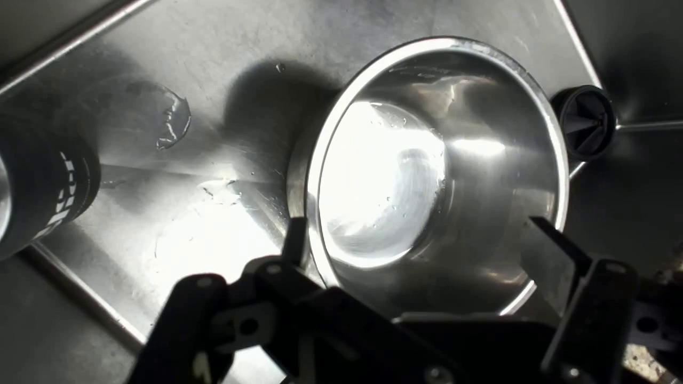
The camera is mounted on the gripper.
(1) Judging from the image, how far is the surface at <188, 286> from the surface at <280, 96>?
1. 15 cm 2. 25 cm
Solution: 2
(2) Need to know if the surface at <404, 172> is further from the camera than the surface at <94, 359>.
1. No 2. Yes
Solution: 2
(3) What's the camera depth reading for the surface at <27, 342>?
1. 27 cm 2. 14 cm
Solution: 1
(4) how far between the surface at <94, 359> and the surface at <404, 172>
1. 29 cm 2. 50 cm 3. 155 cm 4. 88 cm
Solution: 1
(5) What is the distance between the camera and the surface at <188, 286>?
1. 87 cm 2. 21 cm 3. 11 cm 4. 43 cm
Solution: 3
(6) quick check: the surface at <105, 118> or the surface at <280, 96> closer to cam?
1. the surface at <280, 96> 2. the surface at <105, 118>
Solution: 2
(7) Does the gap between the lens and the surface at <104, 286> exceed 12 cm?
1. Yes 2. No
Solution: 1
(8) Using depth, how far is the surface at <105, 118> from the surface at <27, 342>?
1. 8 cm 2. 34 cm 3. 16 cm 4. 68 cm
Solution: 3
